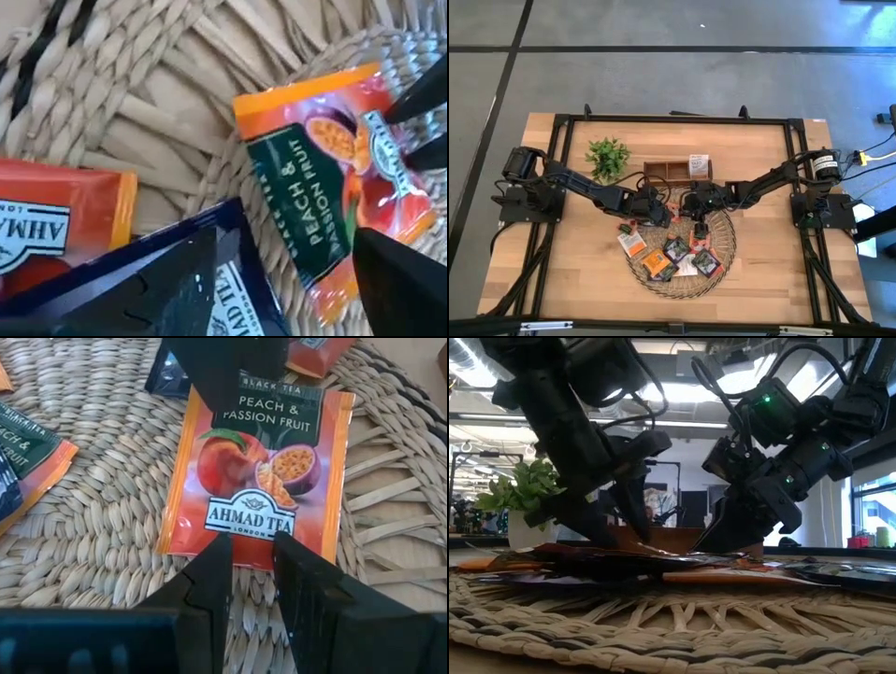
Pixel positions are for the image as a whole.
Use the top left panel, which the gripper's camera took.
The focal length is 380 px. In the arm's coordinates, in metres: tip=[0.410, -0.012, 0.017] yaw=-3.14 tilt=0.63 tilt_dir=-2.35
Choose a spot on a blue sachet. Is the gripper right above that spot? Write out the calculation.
Blue sachet: at (236, 303)
Spot straight below the gripper: (260, 241)
Error right in the picture ~ -0.009 m
Error up in the picture ~ -0.017 m
Picture right, in the arm's axes = (cos(yaw), sin(yaw)) = (cos(-3.14), sin(-3.14)) = (-1.000, -0.002)
Picture up, in the arm's axes = (-sin(yaw), cos(yaw)) = (0.002, -1.000)
Move = error right * picture right + error up * picture up = -0.009 * (-1.000, -0.002) + (-0.017) * (0.002, -1.000) = (0.009, 0.017) m
Target = tip + move = (0.410, -0.012) + (0.009, 0.017) = (0.419, 0.005) m
Distance to move = sqrt(0.009**2 + 0.017**2) = 0.019 m
Lined up (within 0.02 m)? 0.019 < 0.02, so yes
